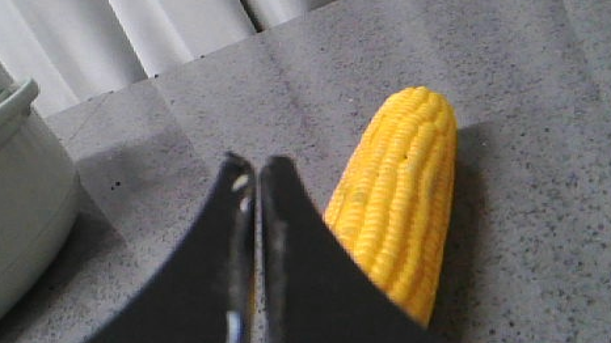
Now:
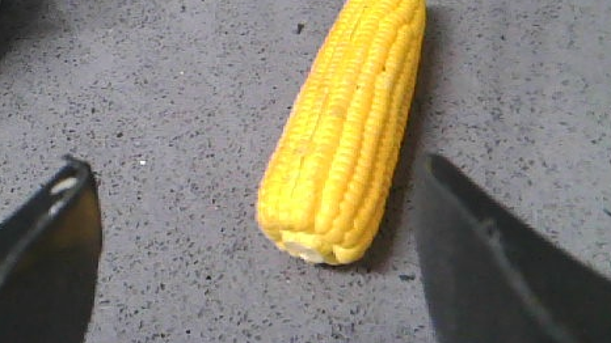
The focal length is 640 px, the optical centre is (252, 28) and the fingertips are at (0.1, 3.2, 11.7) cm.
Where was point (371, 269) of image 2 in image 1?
out of view
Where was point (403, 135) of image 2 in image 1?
[443, 220]
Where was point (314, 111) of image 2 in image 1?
[338, 205]
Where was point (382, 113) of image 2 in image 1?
[408, 193]
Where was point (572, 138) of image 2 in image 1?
out of view
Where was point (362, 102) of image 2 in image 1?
[385, 185]
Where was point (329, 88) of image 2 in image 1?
[350, 182]
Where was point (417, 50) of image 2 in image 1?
[447, 145]
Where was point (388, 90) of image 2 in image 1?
[413, 174]
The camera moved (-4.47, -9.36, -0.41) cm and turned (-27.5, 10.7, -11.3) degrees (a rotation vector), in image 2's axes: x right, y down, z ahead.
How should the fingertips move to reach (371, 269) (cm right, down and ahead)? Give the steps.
In image 1: out of view, so can't triangulate
Depth by eye: about 27.2 cm
Right of the camera = (x - centre x) * depth / focal length = (371 - 252) * 27.2 / 640 = 5.1 cm
Down from the camera = (y - centre y) * depth / focal length = (269 - 28) * 27.2 / 640 = 10.2 cm
Offset = (right, down, depth) - fingertips = (5.1, 10.2, 27.2) - (0.1, 3.2, 11.7) = (5.0, 7.0, 15.5) cm
Between the fingers? no
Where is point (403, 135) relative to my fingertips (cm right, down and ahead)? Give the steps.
In image 1: (443, 220)
Lens distortion: small
With the camera's turn undone = (443, 220) rotated by (27.5, -10.7, 11.3) degrees = (304, -74)
Parallax in y = -74 - 135 = -209 px
Pixels from centre = -74 - 28 = -102 px
Depth = (focal length * move down - pixels from centre * move ahead) / parallax = (640 * (-9.36) - (-102) * (-0.41)) / (-209) = (-5990.4 - 41.82) / (-209) = -6032.22 / (-209) = 28.9 cm
Right of the camera = (x - centre x) * depth / focal length = (403 - 252) * 28.9 / 640 = 6.8 cm
Down from the camera = (y - centre y) * depth / focal length = (135 - 28) * 28.9 / 640 = 4.8 cm
Offset = (right, down, depth) - fingertips = (6.8, 4.8, 28.9) - (0.1, 3.2, 11.7) = (6.7, 1.6, 17.2) cm
Between the fingers? no
